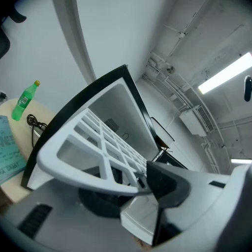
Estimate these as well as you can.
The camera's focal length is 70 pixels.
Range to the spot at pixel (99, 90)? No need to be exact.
13 cm
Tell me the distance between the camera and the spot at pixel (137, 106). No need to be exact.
19 cm
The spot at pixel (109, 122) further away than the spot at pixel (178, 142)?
No
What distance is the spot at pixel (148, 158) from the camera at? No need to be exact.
36 cm
